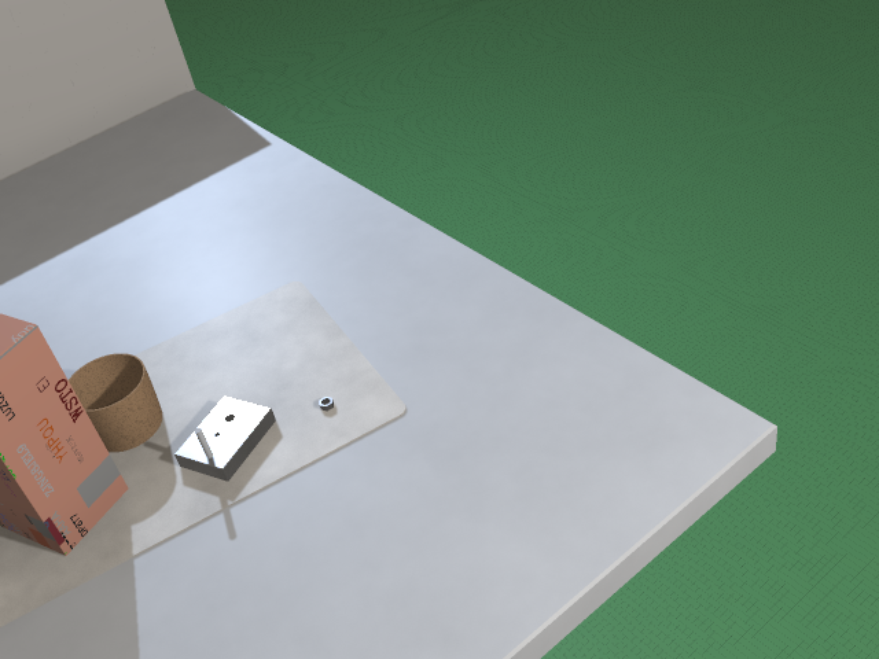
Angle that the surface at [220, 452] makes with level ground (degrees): 1
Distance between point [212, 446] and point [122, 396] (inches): 4.5
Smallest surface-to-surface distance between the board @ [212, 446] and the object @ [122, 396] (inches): 1.6
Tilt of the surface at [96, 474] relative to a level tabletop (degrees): 90
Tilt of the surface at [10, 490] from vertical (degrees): 0
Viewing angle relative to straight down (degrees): 50
